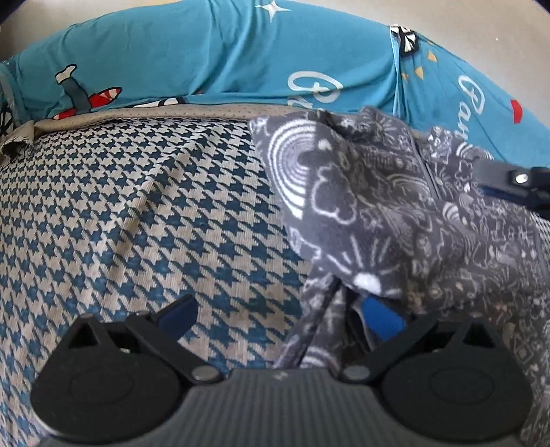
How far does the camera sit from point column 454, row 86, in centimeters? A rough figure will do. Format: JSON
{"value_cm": 30}
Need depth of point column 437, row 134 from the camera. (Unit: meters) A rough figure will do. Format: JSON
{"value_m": 0.29}
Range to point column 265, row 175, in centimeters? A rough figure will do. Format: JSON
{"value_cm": 24}
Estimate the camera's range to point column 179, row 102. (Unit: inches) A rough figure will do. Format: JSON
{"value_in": 11}
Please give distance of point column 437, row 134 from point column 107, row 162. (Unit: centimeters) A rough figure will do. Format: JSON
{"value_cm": 42}
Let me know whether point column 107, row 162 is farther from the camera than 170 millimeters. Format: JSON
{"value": true}
